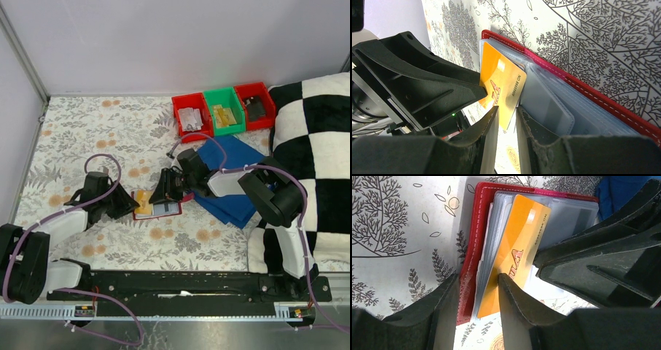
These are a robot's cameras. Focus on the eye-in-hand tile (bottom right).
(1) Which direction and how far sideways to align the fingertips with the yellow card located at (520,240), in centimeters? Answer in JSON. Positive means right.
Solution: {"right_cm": 2.9}
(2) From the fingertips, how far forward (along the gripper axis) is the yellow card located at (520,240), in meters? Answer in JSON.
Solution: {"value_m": 0.021}
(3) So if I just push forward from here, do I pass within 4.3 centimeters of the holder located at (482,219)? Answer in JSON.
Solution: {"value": true}
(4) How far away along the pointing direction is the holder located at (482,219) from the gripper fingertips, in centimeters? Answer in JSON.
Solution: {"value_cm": 2.0}
